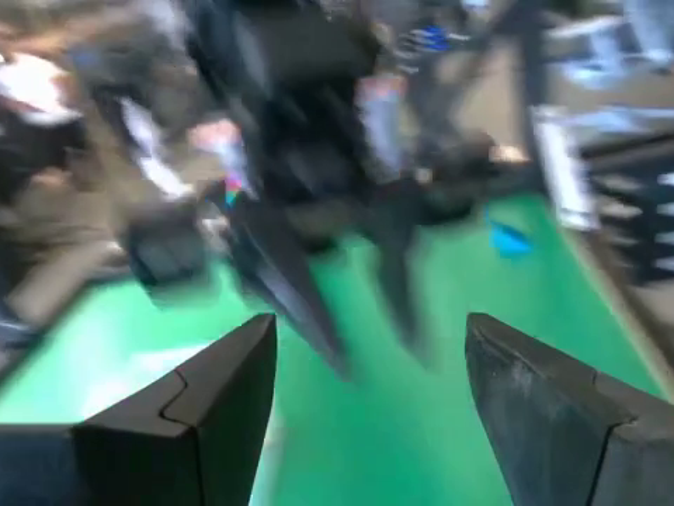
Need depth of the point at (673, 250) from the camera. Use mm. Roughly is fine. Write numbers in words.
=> Six hundred three millimetres
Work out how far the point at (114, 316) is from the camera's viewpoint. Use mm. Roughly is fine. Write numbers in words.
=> Six hundred fifty-one millimetres
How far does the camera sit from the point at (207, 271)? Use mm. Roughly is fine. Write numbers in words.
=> Two hundred twenty-five millimetres
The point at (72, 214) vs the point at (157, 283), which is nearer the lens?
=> The point at (157, 283)
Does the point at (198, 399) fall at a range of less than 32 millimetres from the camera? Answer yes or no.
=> No
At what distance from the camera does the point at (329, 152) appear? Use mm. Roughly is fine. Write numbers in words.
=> Two hundred eleven millimetres
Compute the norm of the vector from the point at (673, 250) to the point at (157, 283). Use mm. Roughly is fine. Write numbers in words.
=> Six hundred fifty-nine millimetres
